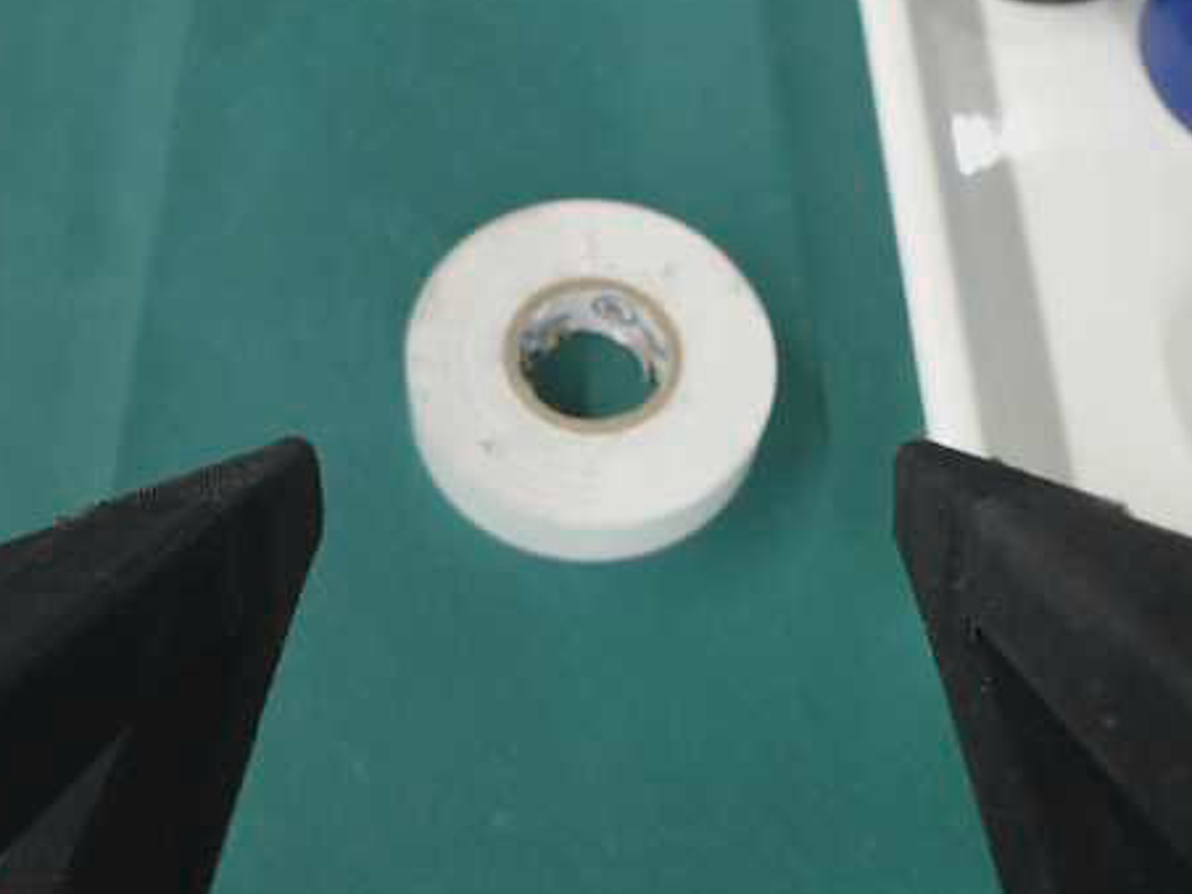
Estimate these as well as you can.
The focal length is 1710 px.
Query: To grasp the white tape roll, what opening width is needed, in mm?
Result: 73 mm
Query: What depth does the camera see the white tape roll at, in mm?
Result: 331 mm
